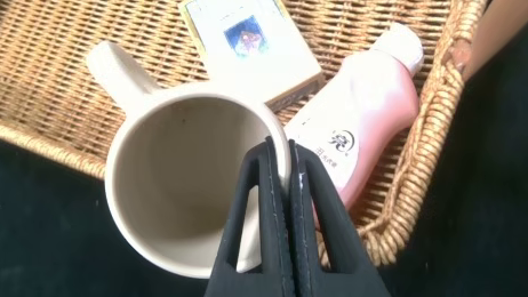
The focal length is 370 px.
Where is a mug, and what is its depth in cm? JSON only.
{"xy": [191, 129], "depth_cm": 13.1}
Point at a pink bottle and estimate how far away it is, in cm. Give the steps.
Location: (346, 123)
Edges: (332, 78), (395, 133)
Apparent size = sqrt((395 - 332)^2 + (133 - 78)^2) = 84 px
Physical size: about 4.2 cm
Depth = focal length * physical size / apparent size = 370 * 4.2 / 84 = 18.5 cm
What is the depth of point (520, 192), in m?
0.186
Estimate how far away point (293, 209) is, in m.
0.098
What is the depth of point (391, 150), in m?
0.194
